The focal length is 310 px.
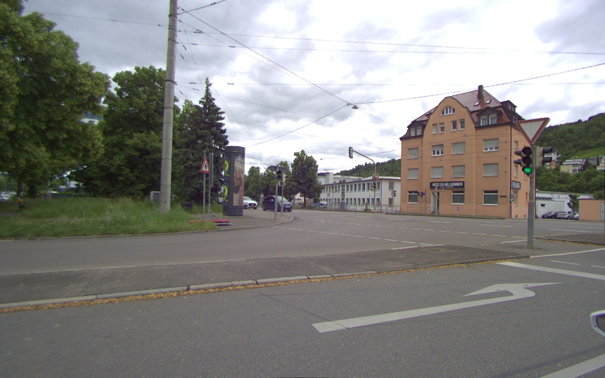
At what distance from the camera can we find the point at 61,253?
25.4 ft

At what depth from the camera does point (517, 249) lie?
347 inches

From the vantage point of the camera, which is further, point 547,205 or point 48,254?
point 547,205

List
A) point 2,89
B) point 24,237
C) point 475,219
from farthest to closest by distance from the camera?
point 475,219
point 2,89
point 24,237

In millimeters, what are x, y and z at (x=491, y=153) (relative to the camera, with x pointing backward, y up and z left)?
(-41229, 4763, -24739)

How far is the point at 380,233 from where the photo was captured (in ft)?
39.5

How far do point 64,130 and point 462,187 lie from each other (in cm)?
4446

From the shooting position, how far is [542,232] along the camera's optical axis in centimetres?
1224

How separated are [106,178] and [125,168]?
3581 millimetres

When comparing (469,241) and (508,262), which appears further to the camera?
(469,241)

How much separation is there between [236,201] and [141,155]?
15997mm

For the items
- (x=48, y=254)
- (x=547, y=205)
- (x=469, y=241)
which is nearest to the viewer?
(x=48, y=254)

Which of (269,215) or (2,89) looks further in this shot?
(269,215)

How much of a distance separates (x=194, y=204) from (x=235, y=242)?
18.3 metres

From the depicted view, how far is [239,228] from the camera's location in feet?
46.7

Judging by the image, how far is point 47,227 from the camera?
38.7ft

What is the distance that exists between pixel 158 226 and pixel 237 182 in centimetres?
937

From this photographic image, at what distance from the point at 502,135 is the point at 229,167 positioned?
36.5m

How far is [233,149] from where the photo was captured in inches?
867

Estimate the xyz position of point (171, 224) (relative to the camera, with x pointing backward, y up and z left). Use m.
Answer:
(-13.47, -1.39, 5.78)

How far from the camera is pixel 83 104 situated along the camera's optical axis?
1482cm

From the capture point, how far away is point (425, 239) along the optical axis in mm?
10497

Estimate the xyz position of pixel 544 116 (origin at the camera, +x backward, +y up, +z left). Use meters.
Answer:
(-9.22, 2.14, -7.14)
